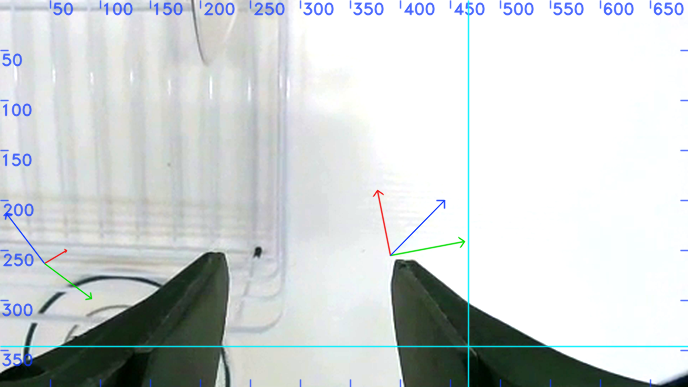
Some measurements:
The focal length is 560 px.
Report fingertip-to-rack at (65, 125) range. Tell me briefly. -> Roughly 37.0 centimeters.
